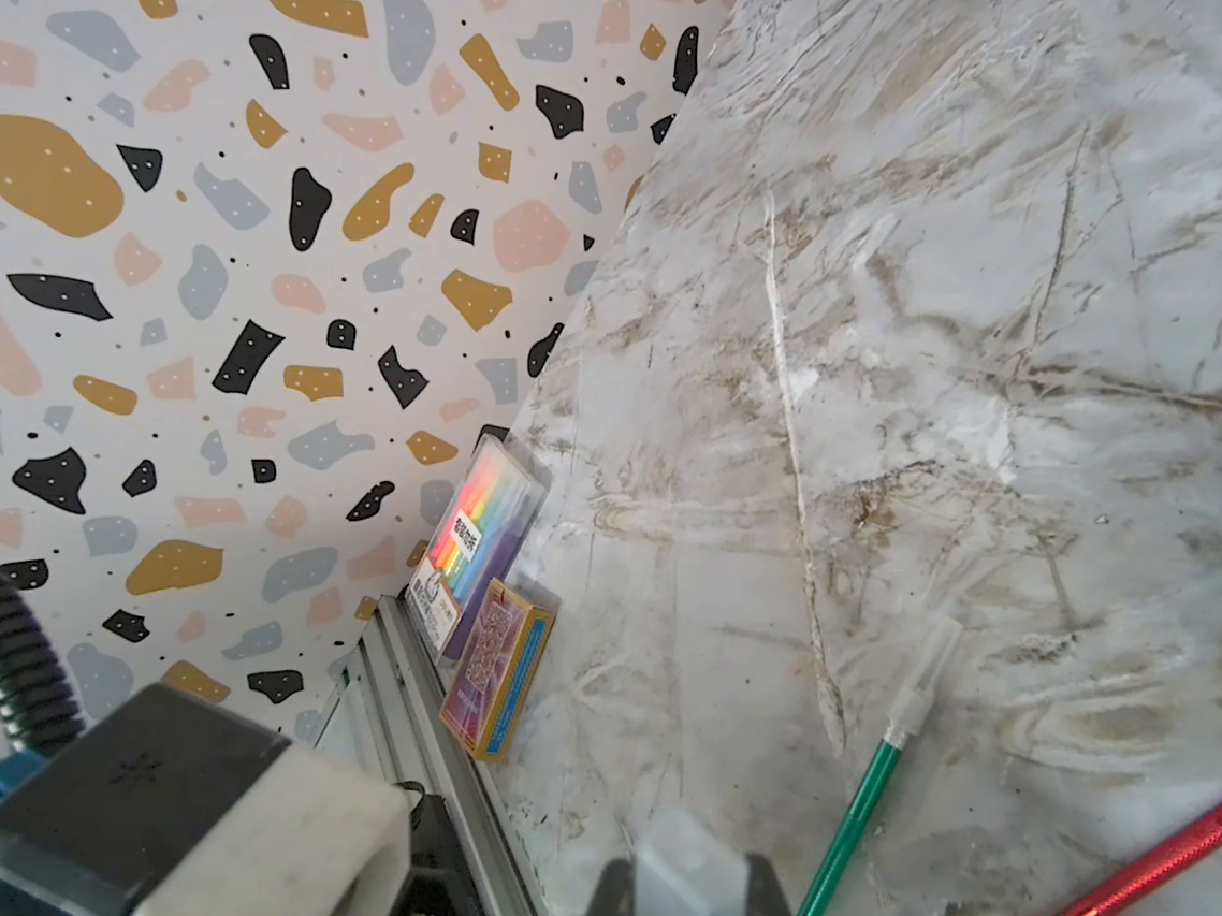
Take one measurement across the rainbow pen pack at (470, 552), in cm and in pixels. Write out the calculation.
Physical size ~ 14.1 cm
Edge pixels: (427, 639), (521, 451)
Size in the image = sqrt((521 - 427)**2 + (639 - 451)**2) = 210 px
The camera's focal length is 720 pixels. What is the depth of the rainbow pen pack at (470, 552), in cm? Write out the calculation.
Distance from the camera = focal length * physical size / size in the image = 720 * 14.1 / 210 = 48.3 cm
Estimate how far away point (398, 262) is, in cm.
54.5
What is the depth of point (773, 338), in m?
0.381
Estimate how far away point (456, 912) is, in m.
0.180
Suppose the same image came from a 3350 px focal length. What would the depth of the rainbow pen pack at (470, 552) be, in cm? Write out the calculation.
Distance from the camera = focal length * physical size / size in the image = 3350 * 14.1 / 210 = 224.9 cm
